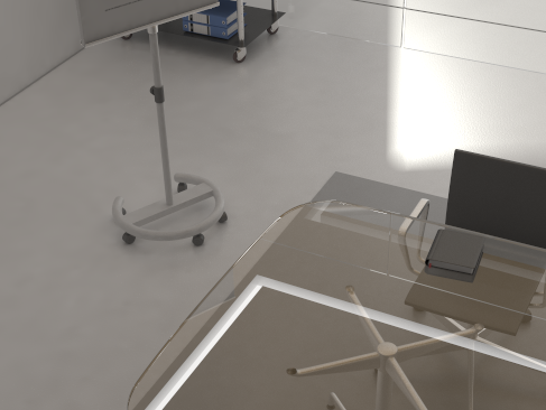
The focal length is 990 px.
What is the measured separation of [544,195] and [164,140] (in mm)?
1747

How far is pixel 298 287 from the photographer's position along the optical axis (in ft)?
10.7

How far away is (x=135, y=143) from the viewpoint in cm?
546

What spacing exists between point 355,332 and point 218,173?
7.44 ft

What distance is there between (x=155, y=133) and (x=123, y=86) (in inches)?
24.6

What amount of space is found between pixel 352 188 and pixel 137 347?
4.95 feet

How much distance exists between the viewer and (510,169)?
3716 mm

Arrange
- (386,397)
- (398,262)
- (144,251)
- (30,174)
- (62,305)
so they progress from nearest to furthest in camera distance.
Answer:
(386,397), (398,262), (62,305), (144,251), (30,174)

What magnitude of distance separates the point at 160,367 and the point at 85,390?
3.46ft

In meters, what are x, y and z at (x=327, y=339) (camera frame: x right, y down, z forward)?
(0.17, 0.41, 3.03)

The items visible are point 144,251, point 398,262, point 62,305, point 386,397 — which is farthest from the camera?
point 144,251

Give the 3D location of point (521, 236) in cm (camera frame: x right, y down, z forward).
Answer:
(94, 12, 380)

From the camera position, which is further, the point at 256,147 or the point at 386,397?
the point at 256,147

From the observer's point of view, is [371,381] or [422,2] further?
[422,2]

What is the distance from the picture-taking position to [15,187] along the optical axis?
5120 mm

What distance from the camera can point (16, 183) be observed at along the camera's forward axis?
516cm

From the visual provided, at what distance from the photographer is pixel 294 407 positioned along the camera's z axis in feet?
9.19

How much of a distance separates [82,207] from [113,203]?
249 millimetres

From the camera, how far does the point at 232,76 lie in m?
6.10

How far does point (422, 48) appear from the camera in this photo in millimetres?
6307

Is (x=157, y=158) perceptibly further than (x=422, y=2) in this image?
No

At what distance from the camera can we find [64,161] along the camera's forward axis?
17.5ft

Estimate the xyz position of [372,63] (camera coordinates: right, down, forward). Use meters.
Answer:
(0.61, -0.87, 6.20)
